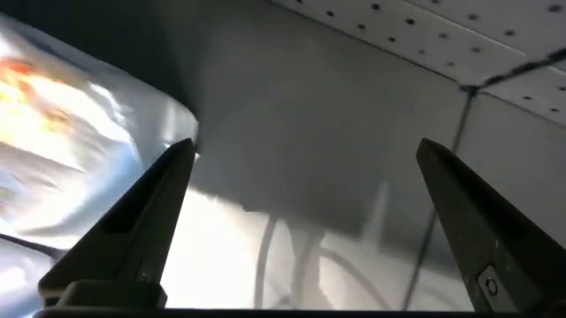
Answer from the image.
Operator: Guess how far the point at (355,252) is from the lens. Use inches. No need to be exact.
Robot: 9 in or so.
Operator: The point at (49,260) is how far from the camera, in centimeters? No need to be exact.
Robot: 19 cm or so.
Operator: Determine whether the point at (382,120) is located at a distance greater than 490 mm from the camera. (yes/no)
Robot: No.
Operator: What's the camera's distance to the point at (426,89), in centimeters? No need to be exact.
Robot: Somewhere near 24 cm.
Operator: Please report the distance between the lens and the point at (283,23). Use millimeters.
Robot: It's roughly 226 mm from the lens.
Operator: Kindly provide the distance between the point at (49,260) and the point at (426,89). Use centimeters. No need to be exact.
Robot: About 30 cm, straight-line.
